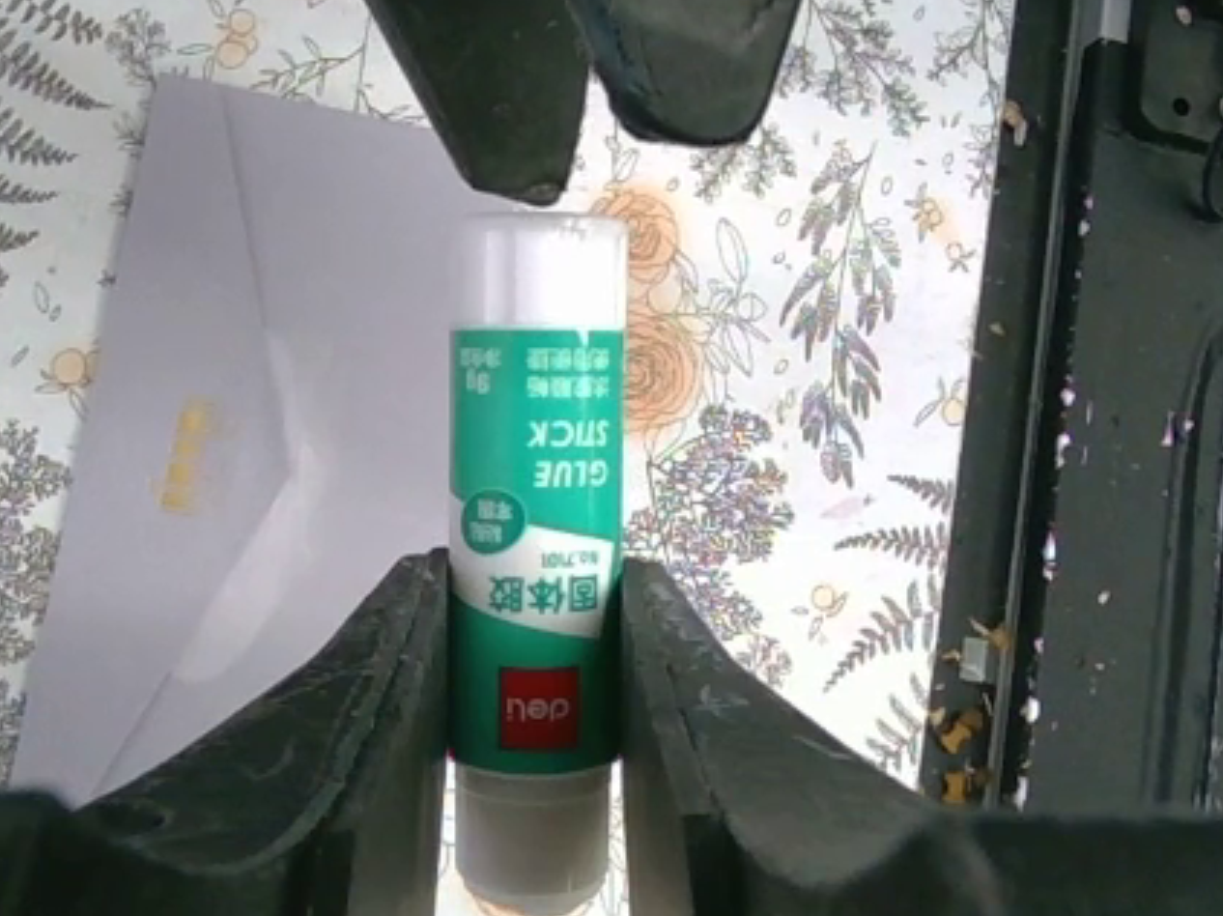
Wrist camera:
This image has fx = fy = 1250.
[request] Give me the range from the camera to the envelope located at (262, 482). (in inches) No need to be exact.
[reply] 14 inches.
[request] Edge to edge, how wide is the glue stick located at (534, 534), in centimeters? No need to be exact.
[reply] 2 centimeters.
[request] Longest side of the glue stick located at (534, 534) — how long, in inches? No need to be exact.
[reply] 3 inches.
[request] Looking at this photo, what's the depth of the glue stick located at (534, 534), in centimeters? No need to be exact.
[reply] 13 centimeters.
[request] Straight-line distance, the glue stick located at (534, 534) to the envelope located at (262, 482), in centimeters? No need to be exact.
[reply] 24 centimeters.
